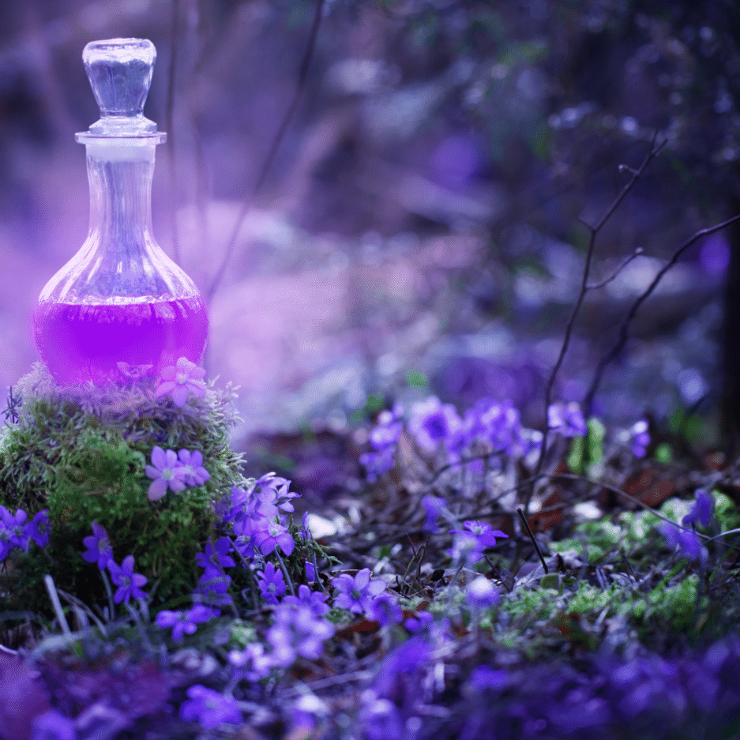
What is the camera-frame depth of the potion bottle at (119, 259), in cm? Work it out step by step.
Edges: (91, 41), (154, 373)
Real size parallel to the image plane ≈ 18.7 cm
Size in the image = sqrt((154 - 91)^2 + (373 - 41)^2) = 338 px
Focal length ≈ 2220 px
Distance from the camera = focal length * real size / size in the image = 2220 * 18.7 / 338 = 122.8 cm
